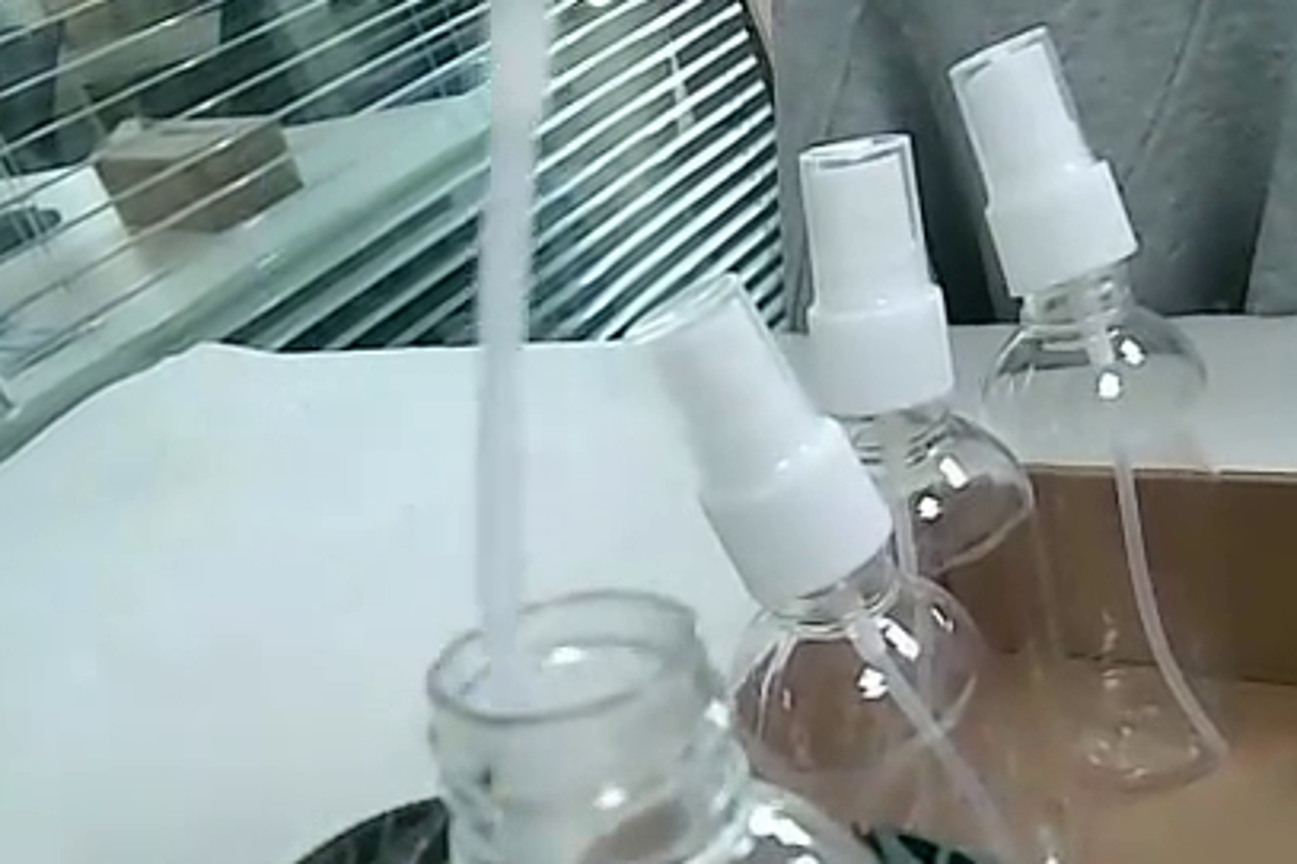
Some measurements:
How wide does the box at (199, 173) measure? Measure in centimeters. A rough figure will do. 7
